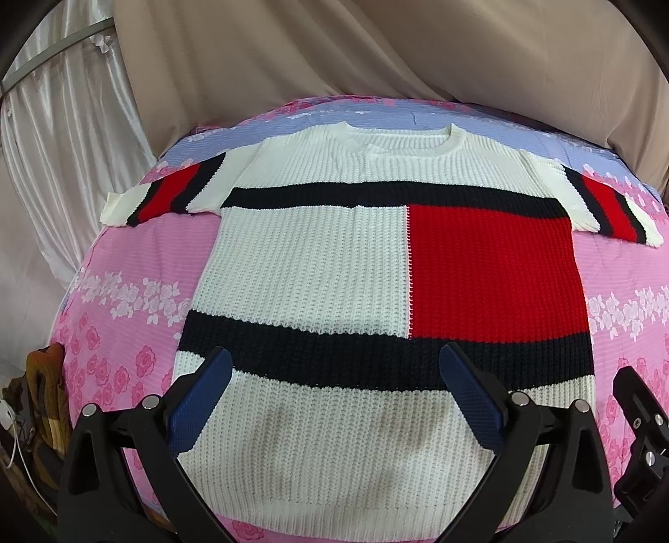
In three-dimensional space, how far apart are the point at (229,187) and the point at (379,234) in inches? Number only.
9

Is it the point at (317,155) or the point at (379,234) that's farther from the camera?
point at (317,155)

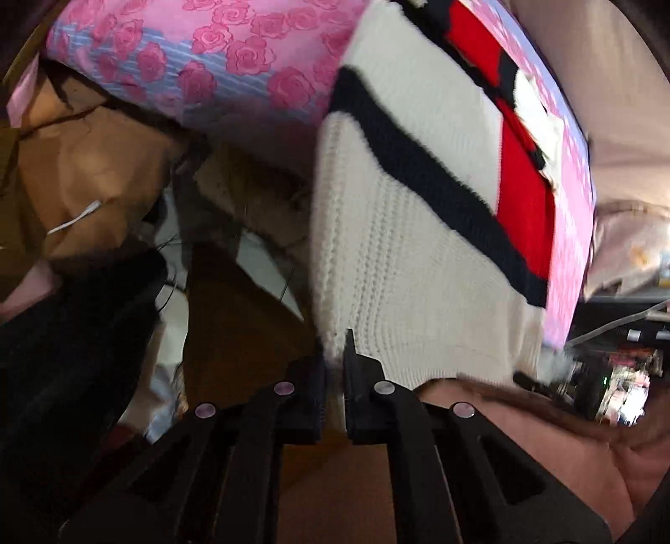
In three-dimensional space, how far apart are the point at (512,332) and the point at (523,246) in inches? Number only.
5

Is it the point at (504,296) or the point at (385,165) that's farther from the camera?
point at (504,296)

